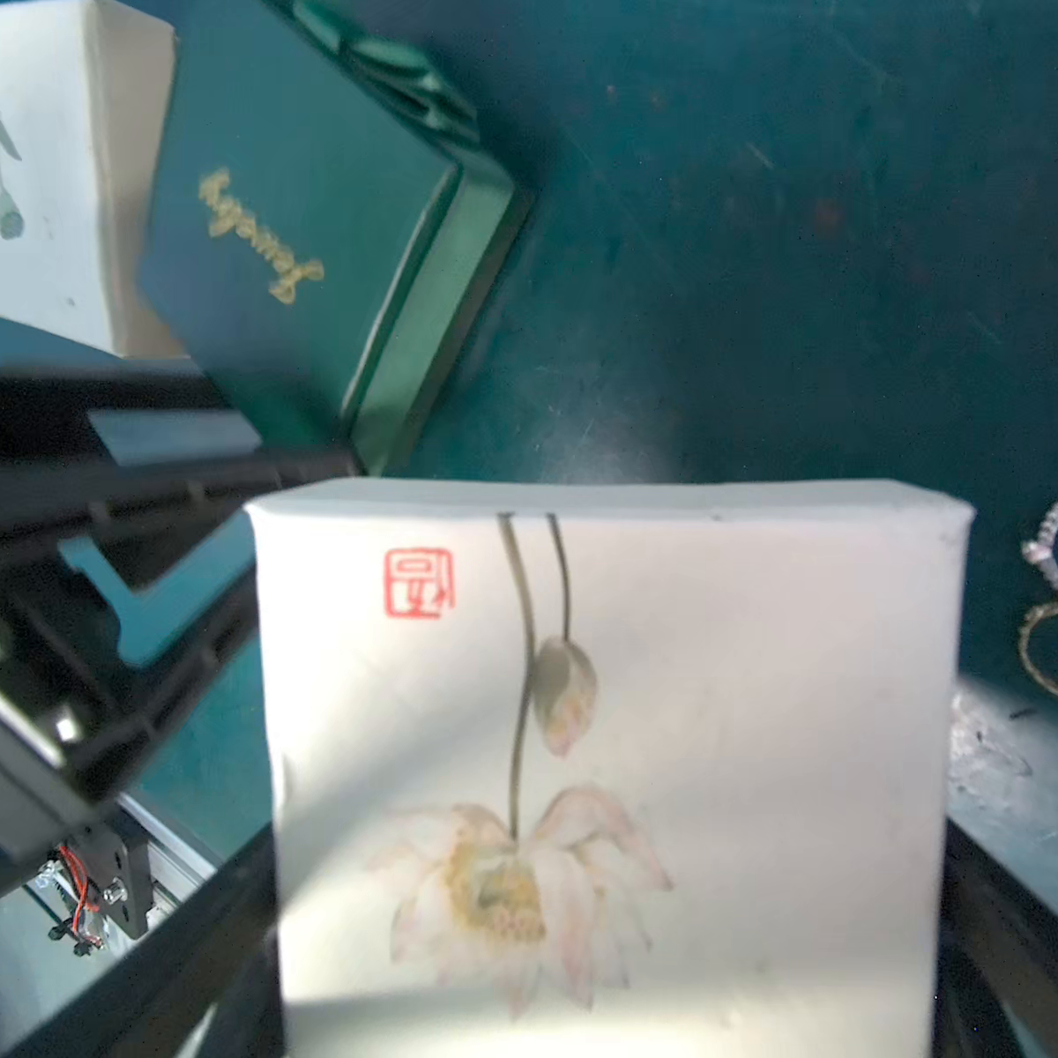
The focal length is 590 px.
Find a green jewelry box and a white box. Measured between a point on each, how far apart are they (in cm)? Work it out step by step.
Green jewelry box: at (337, 211), depth ≈ 12.7 cm
White box: at (695, 894), depth ≈ 7.0 cm
Difference across the image ≈ 12.2 cm
Depth difference = 12.7 - 7.0 = 5.7 cm
Distance = √(difference across the image² + depth difference²) = √(12.2² + 5.7²) = 13.5 cm
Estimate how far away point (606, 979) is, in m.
0.070
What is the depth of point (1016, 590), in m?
0.112
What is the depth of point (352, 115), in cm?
12.0
